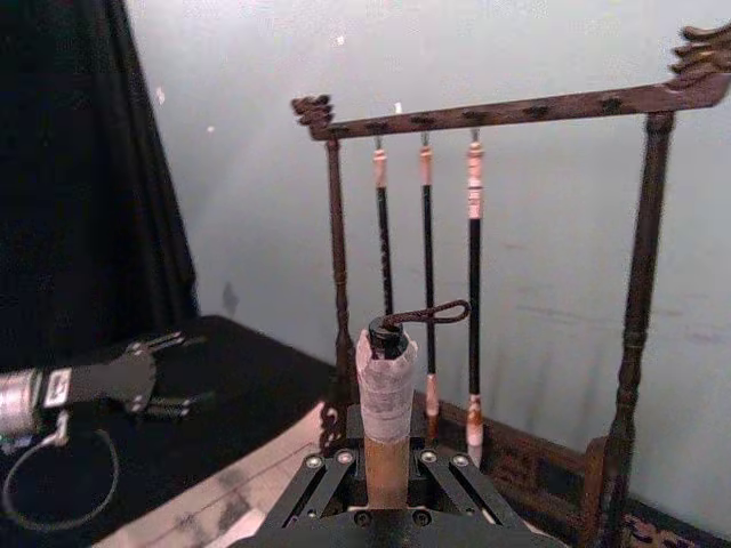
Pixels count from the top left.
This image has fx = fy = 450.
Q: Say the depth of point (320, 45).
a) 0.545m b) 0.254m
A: a
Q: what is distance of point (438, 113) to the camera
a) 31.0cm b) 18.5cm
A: a
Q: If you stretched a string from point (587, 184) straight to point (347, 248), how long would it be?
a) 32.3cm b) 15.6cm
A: a
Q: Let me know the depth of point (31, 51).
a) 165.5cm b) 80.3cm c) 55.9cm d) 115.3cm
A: b
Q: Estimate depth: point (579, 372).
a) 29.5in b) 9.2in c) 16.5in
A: c
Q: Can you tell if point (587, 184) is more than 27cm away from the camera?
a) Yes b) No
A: a
